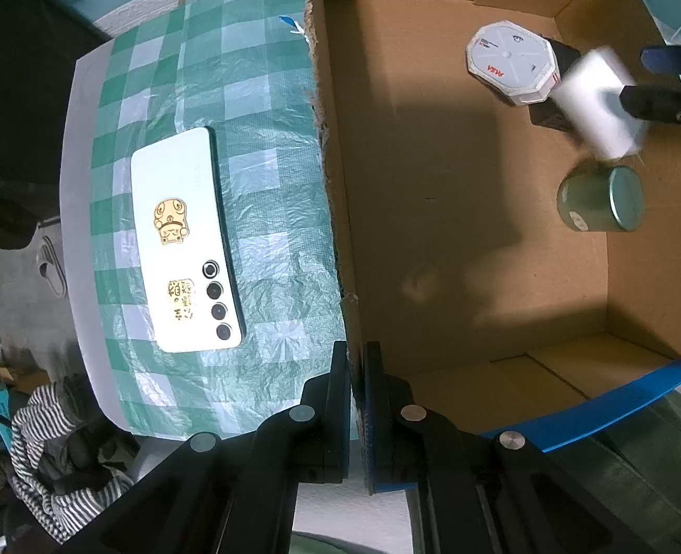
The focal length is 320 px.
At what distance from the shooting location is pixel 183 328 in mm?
215

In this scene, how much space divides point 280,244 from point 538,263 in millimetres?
186

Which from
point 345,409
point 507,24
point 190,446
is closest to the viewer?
point 190,446

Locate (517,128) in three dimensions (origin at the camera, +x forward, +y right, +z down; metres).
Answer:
(0.192, 0.130, -0.109)

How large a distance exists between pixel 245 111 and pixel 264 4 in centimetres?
10.6

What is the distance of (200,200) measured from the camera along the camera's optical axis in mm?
204

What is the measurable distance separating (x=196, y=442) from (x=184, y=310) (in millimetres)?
167

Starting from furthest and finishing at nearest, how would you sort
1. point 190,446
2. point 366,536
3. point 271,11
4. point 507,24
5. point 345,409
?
1. point 366,536
2. point 271,11
3. point 507,24
4. point 345,409
5. point 190,446

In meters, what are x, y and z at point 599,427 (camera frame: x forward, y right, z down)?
(0.100, 0.120, 0.073)

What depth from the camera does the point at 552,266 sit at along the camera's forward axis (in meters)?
0.20

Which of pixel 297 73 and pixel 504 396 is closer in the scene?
pixel 504 396

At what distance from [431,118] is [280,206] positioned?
121mm

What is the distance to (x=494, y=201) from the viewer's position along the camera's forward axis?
0.655 feet

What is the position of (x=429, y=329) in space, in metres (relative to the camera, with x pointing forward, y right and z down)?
(0.211, 0.061, 0.037)

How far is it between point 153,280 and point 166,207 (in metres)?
0.06

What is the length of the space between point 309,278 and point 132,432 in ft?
0.78

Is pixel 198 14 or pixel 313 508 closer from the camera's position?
pixel 198 14

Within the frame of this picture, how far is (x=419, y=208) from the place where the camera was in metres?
0.20

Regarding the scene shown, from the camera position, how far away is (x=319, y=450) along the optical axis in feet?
0.24

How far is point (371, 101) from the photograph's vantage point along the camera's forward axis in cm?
19.5

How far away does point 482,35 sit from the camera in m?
0.16

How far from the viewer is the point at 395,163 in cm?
20.0

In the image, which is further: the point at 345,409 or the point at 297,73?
the point at 297,73
